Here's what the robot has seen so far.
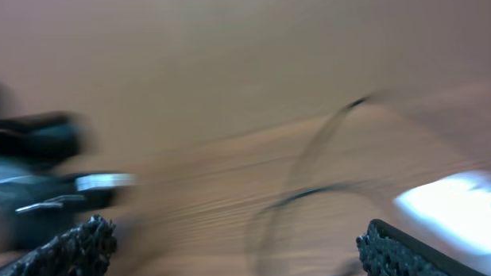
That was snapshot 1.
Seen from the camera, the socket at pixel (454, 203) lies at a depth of 26.8 cm.
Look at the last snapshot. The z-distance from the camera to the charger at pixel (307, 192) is 38.2 cm.
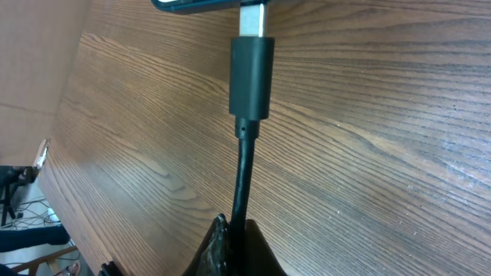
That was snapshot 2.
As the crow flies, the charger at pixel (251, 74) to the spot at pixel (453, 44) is 23.5 cm.
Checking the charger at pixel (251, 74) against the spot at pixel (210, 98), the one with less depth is the charger at pixel (251, 74).
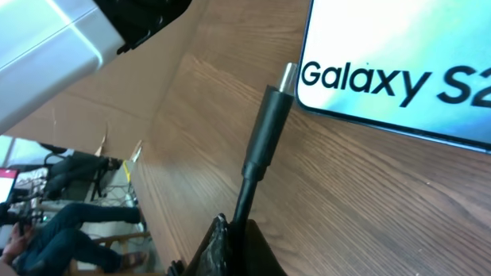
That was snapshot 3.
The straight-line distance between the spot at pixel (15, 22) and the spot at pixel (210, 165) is 41.5 cm.
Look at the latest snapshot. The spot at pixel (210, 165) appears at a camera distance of 51.9 cm.
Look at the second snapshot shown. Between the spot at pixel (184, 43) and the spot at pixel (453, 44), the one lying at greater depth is the spot at pixel (184, 43).
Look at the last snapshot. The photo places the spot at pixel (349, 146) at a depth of 32.4 cm.
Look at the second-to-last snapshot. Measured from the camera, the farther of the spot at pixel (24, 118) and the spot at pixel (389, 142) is the spot at pixel (24, 118).
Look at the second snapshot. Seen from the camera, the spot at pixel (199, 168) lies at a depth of 36.7 cm.
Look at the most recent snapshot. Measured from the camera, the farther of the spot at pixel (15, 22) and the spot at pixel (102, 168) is the spot at pixel (102, 168).
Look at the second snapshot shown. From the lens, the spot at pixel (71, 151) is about 59.1 cm away.
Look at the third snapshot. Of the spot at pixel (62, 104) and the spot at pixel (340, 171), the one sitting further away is the spot at pixel (62, 104).
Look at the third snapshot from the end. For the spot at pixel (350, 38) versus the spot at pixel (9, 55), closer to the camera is the spot at pixel (350, 38).
